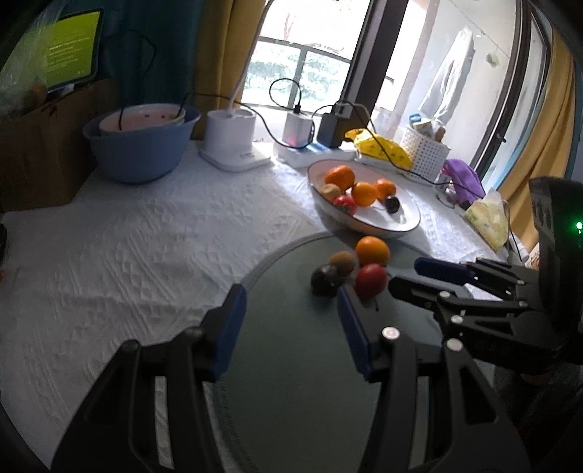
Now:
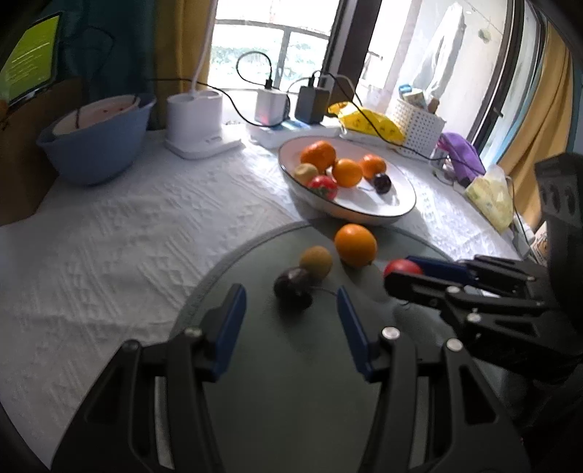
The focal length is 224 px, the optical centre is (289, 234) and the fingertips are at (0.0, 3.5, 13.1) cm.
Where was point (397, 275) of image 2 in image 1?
[400, 280]
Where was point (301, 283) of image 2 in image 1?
[333, 276]
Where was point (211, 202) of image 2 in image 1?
[250, 210]
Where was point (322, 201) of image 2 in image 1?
[345, 216]
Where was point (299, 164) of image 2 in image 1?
[324, 184]
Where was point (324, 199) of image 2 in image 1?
[346, 214]
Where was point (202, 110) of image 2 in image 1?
[238, 128]
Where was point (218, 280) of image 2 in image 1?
[263, 274]
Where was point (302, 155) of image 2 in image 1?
[327, 176]
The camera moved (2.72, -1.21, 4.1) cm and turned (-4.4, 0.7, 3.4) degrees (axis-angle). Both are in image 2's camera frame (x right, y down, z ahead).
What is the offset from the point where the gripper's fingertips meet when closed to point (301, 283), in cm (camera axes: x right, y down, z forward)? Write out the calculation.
Same point in image 1: (333, 276)
Lens distortion: small
With the camera's turn undone = (333, 276) rotated by (4.4, -0.7, -3.4) degrees = (332, 256)
Shift in x = 332 - 301 = 31 px
Pixels from centre = 332 - 289 = 43 px
Depth = (focal length × move right - pixels from centre × move ahead) / shift = (224 × 2.72 - 43 × 4.1) / 31 = (609.28 - 176.3) / 31 = 432.98 / 31 = 14.0 cm
Right of the camera = (x - centre x) × depth / focal length = (301 - 289) × 14.0 / 224 = 0.8 cm
Down from the camera = (y - centre y) × depth / focal length = (283 - 234) × 14.0 / 224 = 3.1 cm
Offset = (right, down, depth) - fingertips = (0.8, 3.1, 14.0) - (0.0, 3.5, 13.1) = (0.8, -0.4, 0.9) cm
Between the fingers? maybe
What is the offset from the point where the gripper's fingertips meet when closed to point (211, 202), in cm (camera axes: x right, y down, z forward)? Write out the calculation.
Same point in image 1: (250, 210)
Lens distortion: too large to triangulate
Depth by eye ≈ 20.8 cm
Right of the camera ≈ -7.7 cm
Down from the camera ≈ -3.2 cm
Offset = (right, down, depth) - fingertips = (-7.7, -3.2, 20.8) - (0.0, 3.5, 13.1) = (-7.7, -6.7, 7.7) cm
Between the fingers? no
